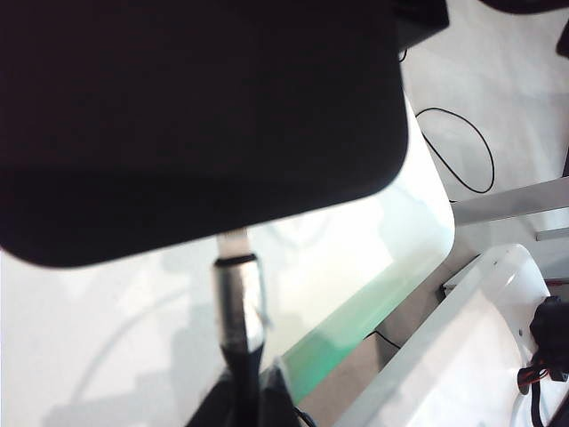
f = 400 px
Which is nearer to the camera, would you say: point (485, 20) or point (244, 149)? Answer: point (244, 149)
Depth to point (235, 130), please. Give it in cm. Number only. Answer: 6.6
How far apart are point (68, 187) and point (244, 149) in real space, point to point (cm)? Number only. Answer: 2.6
So how far away from us is point (189, 307) in this picture (cm)? Number only. Answer: 24.5
Give me the depth of point (164, 258). Give it in cm. Number only. Answer: 24.1
distance from camera to point (501, 136) (cm)? Number only. Answer: 189.7
